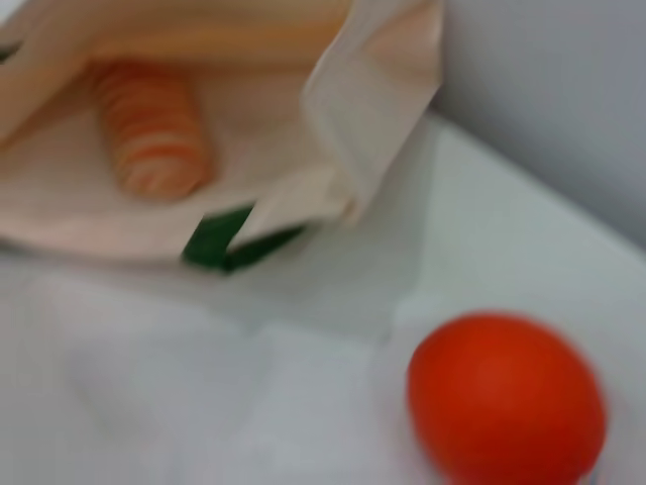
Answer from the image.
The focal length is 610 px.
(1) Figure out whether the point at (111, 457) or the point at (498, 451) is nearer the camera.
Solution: The point at (498, 451).
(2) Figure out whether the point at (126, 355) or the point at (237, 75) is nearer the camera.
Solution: The point at (126, 355).
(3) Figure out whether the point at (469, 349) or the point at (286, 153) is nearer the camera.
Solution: The point at (469, 349).
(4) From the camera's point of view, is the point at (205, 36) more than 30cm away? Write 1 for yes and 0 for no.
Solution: 1
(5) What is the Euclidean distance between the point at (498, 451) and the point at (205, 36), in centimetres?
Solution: 28.7cm.
